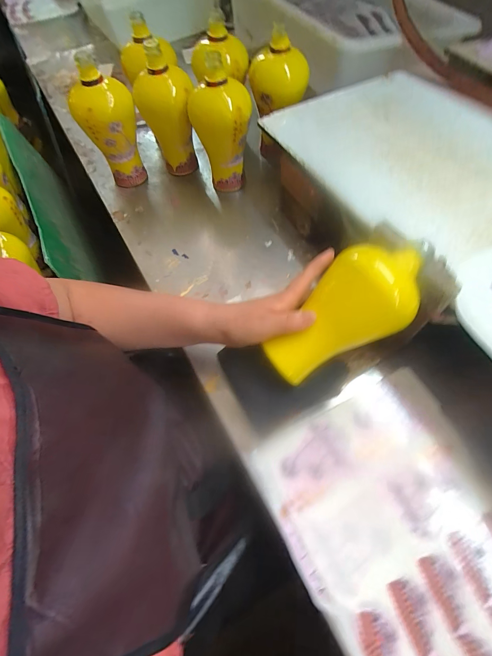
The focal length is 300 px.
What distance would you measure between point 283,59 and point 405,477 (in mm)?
659

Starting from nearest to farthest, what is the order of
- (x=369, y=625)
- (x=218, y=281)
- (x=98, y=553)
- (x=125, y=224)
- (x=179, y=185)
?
(x=98, y=553) → (x=369, y=625) → (x=218, y=281) → (x=125, y=224) → (x=179, y=185)

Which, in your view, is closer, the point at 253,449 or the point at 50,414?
the point at 50,414

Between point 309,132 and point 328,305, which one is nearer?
point 328,305

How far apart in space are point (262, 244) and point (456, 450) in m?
0.428

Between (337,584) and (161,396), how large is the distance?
280 millimetres

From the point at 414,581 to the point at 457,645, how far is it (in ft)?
0.194

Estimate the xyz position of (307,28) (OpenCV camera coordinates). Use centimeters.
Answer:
(11.0, -53.7, 54.6)

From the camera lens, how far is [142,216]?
23.84 inches

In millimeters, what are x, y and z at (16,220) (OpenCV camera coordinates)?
(-406, -190, 537)

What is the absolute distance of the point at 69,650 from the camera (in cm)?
16.5

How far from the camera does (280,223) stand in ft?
1.932

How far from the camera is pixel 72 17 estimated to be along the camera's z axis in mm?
935

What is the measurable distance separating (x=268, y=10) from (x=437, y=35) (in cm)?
34.0

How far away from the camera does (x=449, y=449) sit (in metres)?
0.388

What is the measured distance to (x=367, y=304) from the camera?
1.073 feet

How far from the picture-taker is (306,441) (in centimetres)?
39.4

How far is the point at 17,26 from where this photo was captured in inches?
35.35

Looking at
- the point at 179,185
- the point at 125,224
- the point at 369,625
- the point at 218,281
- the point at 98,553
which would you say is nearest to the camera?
the point at 98,553

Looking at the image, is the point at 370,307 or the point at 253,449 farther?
the point at 253,449

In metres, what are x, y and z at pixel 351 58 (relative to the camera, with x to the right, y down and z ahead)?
(0.185, -0.474, 0.533)

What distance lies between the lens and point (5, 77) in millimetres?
1086

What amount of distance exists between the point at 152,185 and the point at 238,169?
0.607 ft
